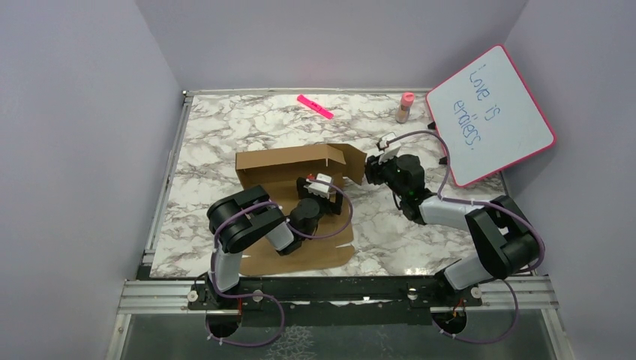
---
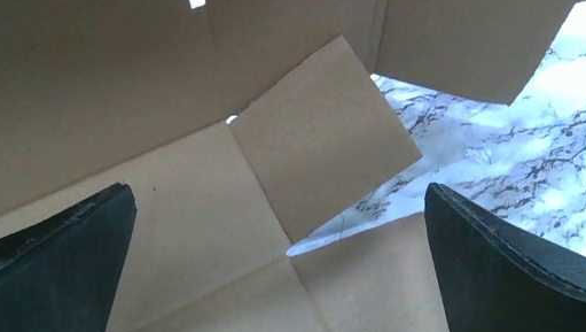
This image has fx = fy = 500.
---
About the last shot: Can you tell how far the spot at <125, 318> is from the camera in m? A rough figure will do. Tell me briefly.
The spot at <125, 318> is at a depth of 0.17 m.
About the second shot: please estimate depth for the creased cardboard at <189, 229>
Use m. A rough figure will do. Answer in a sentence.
The camera's distance to the creased cardboard at <189, 229> comes out to 0.19 m.
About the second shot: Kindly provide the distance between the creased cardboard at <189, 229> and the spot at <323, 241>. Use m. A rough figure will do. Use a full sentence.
Measured point to point, the creased cardboard at <189, 229> and the spot at <323, 241> are 0.05 m apart.
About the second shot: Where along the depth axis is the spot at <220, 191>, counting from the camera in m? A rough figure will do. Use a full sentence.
From where the picture was taken, the spot at <220, 191> is about 0.19 m away.
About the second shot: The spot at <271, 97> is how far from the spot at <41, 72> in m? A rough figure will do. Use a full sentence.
A string stretched from the spot at <41, 72> to the spot at <271, 97> would measure 0.09 m.
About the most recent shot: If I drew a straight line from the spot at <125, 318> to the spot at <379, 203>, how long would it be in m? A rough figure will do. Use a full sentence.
distance from the spot at <125, 318> to the spot at <379, 203> is roughly 0.10 m
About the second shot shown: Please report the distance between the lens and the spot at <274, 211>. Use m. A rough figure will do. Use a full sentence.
The range from the camera to the spot at <274, 211> is 0.19 m.
